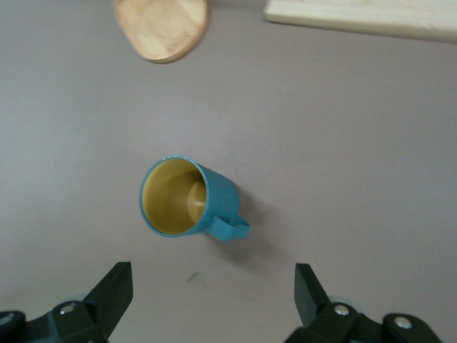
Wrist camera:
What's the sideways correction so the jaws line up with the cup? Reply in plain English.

Probably 4.8 cm to the left.

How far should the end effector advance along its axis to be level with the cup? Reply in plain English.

Approximately 20.2 cm.

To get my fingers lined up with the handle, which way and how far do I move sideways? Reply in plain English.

0.3 cm to the right or so.

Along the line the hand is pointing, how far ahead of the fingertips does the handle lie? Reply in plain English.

It's 10.7 cm.

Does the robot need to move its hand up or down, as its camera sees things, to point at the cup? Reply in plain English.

Move up in the image.

